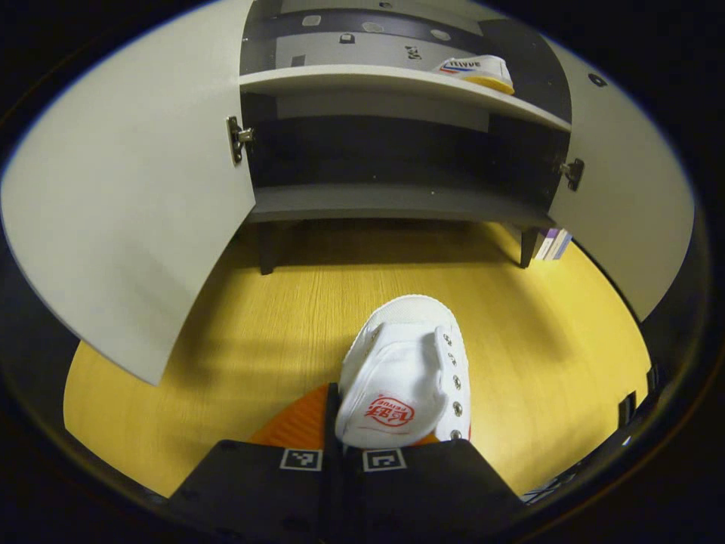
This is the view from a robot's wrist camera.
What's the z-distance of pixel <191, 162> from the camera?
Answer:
The picture puts pixel <191, 162> at a depth of 5.0 inches.
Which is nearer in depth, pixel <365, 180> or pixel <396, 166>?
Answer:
The nearer to the camera, of pixel <365, 180> and pixel <396, 166>, is pixel <365, 180>.
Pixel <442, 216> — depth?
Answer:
The picture puts pixel <442, 216> at a depth of 11.0 inches.
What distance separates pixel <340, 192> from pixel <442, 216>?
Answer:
The segment joining pixel <340, 192> and pixel <442, 216> has a length of 5.3 inches.
